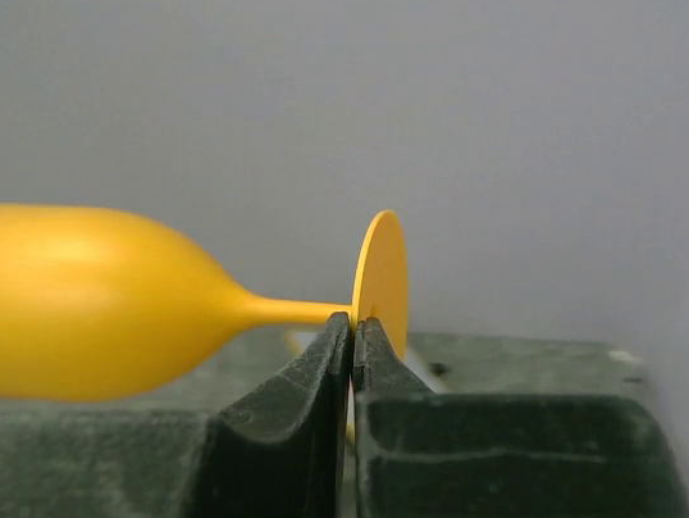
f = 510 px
- depth at pixel (x=453, y=173): 55.2 centimetres.
- deeper of pixel (x=594, y=266) and pixel (x=445, y=127): Pixel (x=594, y=266).
- pixel (x=133, y=373) depth (from camera): 18.6 centimetres.
